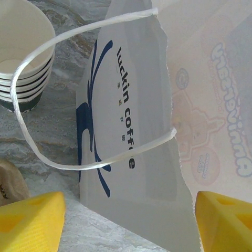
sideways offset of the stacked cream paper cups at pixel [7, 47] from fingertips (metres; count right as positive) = -0.161
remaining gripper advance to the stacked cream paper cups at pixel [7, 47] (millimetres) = 215
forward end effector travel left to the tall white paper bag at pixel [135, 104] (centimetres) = 8.5
